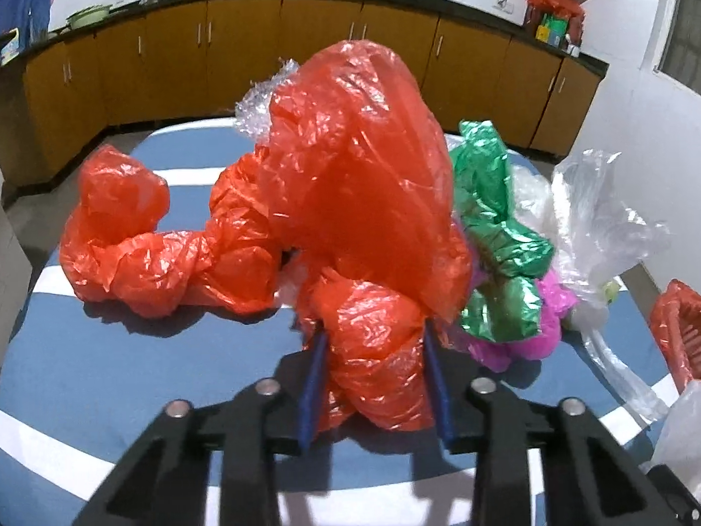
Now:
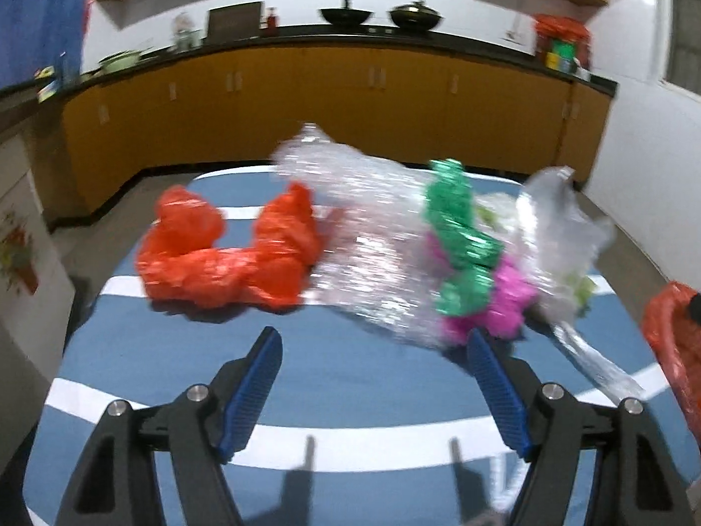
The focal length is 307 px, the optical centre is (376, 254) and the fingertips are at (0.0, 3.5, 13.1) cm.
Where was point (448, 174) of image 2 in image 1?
[479, 141]
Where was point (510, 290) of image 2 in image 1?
[553, 301]
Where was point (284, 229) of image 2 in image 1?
[250, 204]
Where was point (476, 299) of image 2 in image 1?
[523, 320]
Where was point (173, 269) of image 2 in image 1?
[103, 264]
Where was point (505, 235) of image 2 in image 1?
[533, 223]
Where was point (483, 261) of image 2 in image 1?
[532, 270]
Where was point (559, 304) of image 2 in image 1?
[595, 313]
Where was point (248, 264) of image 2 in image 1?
[202, 255]
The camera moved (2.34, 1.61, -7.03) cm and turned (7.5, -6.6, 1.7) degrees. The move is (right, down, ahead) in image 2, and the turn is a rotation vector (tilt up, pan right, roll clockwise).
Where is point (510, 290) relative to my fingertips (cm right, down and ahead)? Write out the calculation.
Same point in image 1: (553, 301)
Lens distortion: too large to triangulate
Depth by eye ≈ 21.0 cm
Right of the camera ≈ 9.8 cm
Down from the camera ≈ 2.6 cm
From the fingertips = (right, down, depth) - fingertips = (9.8, 2.6, 21.0) - (0.0, 3.5, 13.1) = (9.8, -0.9, 7.9) cm
Between the fingers? no
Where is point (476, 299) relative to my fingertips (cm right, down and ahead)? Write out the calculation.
Same point in image 1: (523, 320)
Lens distortion: too large to triangulate
Depth by eye ≈ 18.0 cm
Right of the camera ≈ 6.1 cm
Down from the camera ≈ 2.7 cm
From the fingertips = (right, down, depth) - fingertips = (6.1, 2.7, 18.0) - (0.0, 3.5, 13.1) = (6.1, -0.8, 4.9) cm
Between the fingers? no
